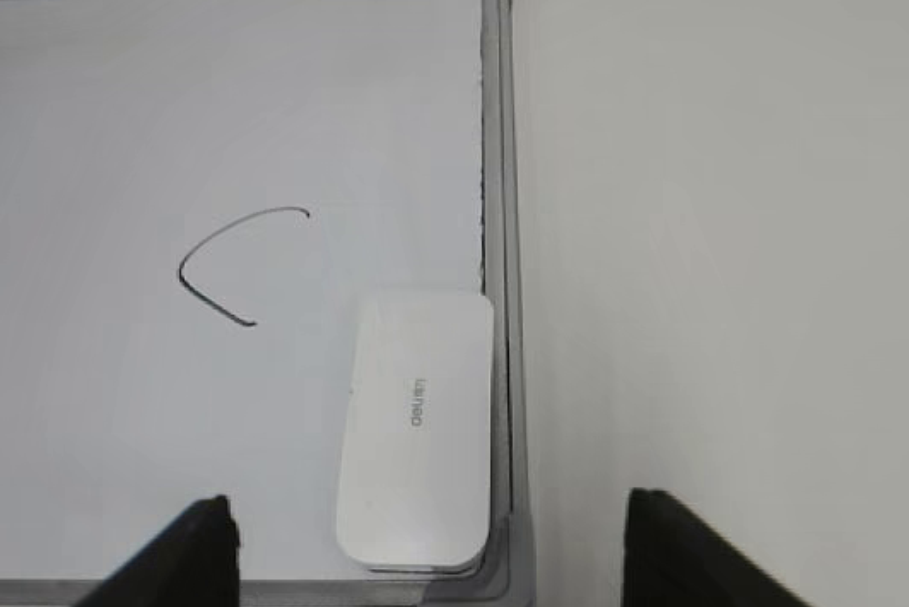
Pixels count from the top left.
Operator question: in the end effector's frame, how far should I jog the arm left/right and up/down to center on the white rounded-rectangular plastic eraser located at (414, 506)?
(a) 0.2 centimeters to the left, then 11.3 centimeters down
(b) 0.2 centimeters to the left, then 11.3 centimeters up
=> (a) 0.2 centimeters to the left, then 11.3 centimeters down
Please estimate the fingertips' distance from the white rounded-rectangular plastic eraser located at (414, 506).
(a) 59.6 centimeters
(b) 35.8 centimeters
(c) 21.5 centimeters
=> (c) 21.5 centimeters
